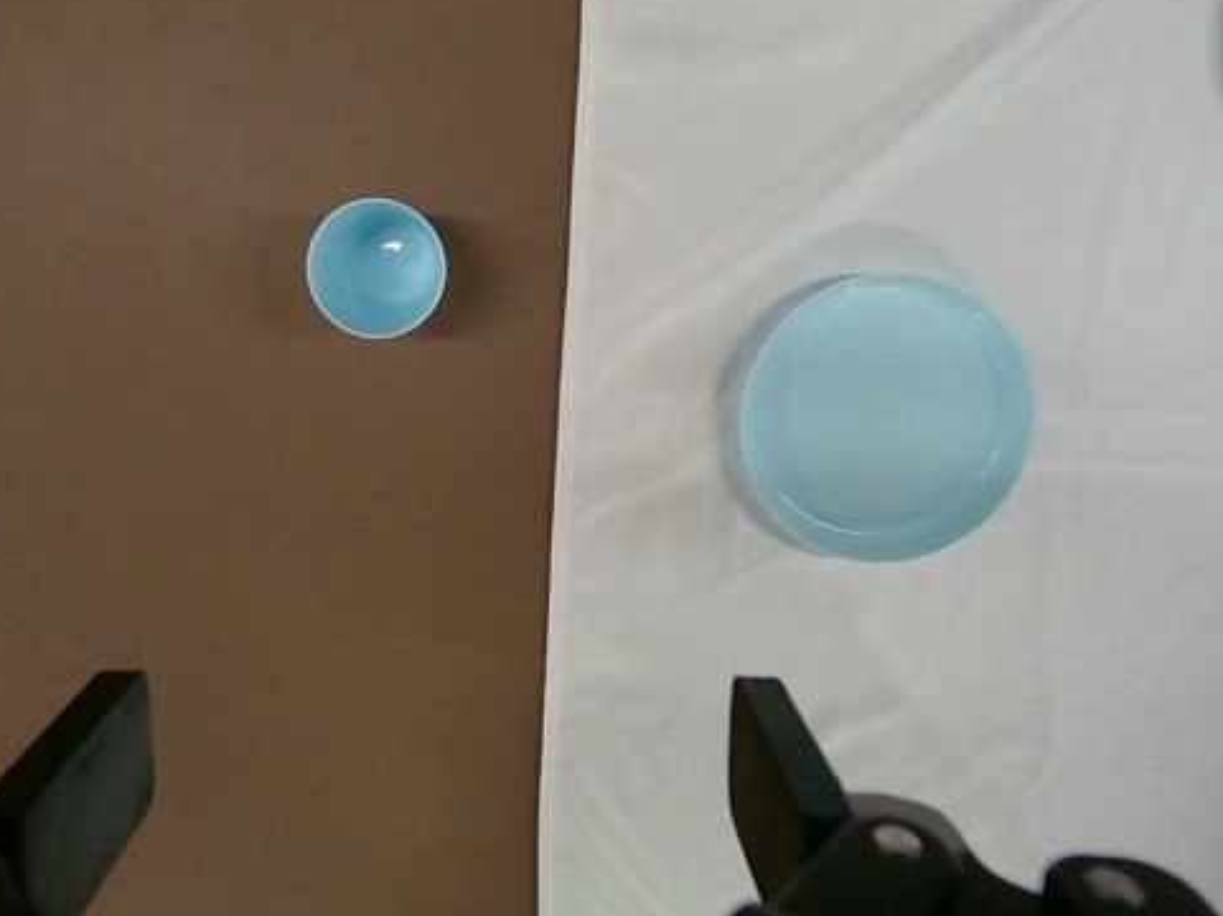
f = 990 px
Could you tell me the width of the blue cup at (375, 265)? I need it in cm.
Looks like 8.7 cm.
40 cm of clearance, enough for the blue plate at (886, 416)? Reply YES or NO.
YES
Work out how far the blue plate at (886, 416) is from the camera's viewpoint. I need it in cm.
The depth is 62.8 cm.
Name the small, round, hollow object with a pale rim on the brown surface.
A blue cup
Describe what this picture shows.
A light blue cup sits on a brown surface and a light blue plate rests on a white cloth, with black gripper fingers visible at the bottom.
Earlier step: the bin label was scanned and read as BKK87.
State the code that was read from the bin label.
The bin label was read as BKK87.
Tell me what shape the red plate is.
The plate is light blue, and round.
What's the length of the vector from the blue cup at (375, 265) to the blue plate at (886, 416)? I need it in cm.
Close to 33.9 cm.
